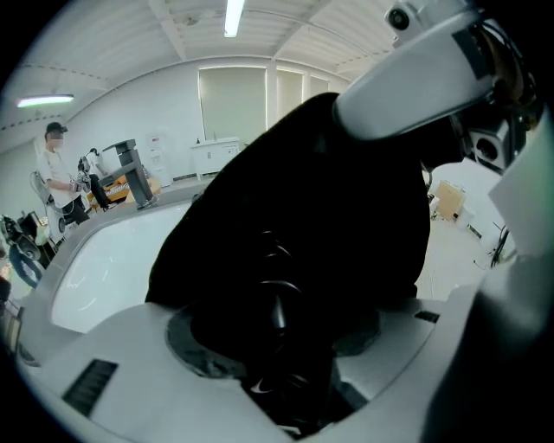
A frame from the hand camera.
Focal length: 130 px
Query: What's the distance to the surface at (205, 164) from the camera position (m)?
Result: ~2.505 m
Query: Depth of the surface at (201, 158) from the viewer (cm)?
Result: ~240.5 cm
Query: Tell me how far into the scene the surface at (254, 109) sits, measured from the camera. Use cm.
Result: ~261.4 cm
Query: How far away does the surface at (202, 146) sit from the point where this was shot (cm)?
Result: ~228.3 cm
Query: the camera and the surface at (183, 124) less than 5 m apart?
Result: Yes
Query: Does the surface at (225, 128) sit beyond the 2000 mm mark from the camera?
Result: Yes
